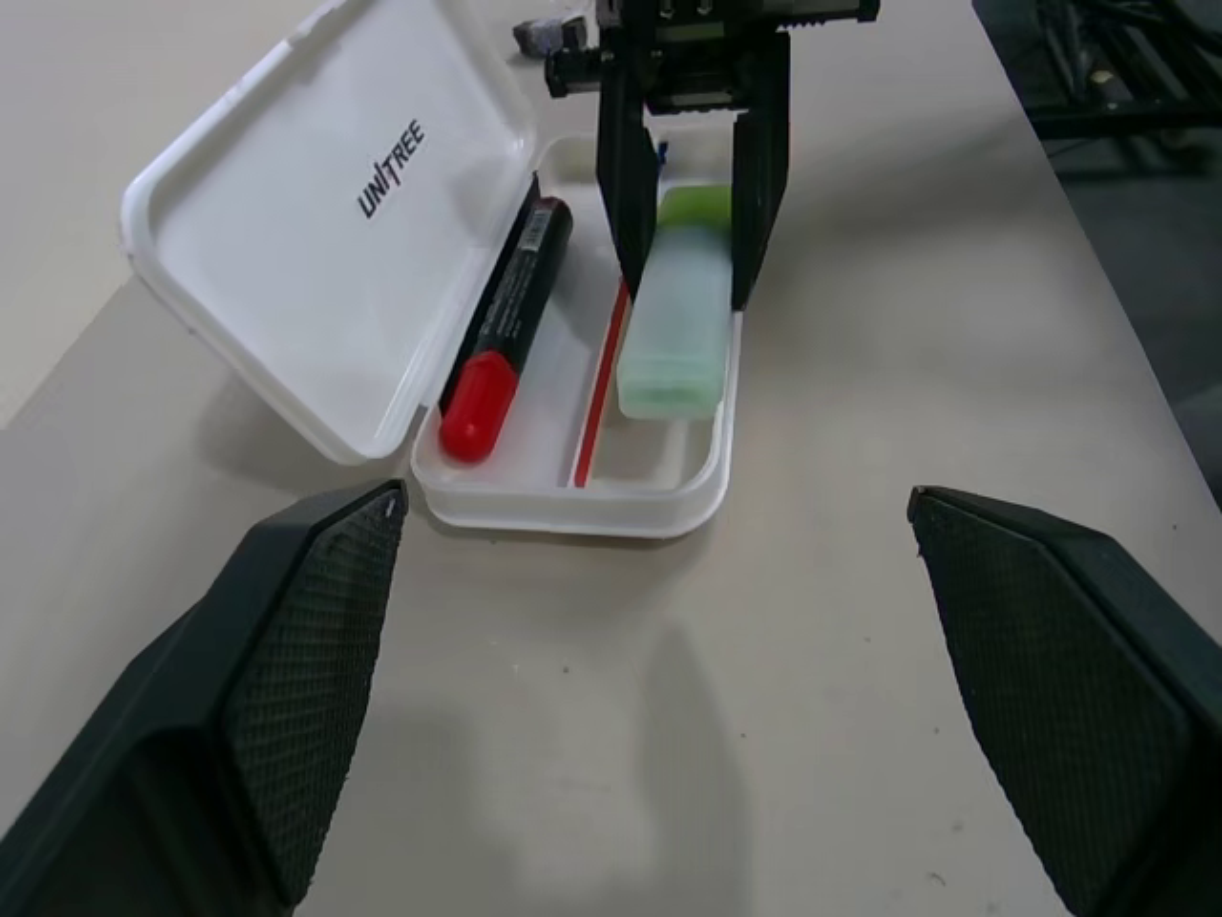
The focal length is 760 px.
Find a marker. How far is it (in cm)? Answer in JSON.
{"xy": [485, 390], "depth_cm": 22.4}
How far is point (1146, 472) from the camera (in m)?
0.191
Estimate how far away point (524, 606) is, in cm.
19.7
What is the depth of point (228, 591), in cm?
6.8
